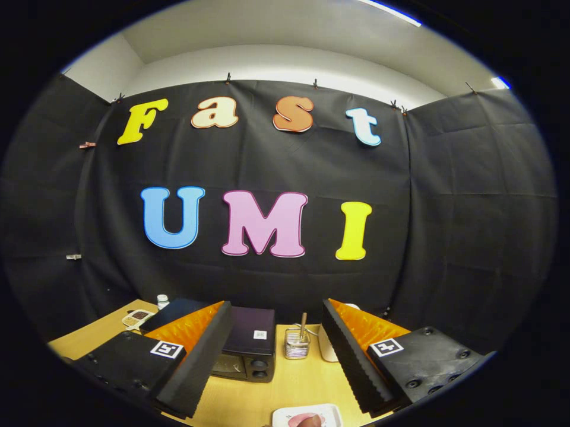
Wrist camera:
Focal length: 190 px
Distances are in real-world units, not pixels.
How far is the point at (247,203) located from the point at (158,284)? Roughly is fine.

0.66 metres

How much distance separates the camera from the point at (256,238)? Roughly is fine.

0.83 metres

Which is nearer to the camera, would you say: the point at (146,177) or the point at (320,360)?

the point at (320,360)

The point at (141,127) is how far from the camera? Roughly is fine.

0.78 metres

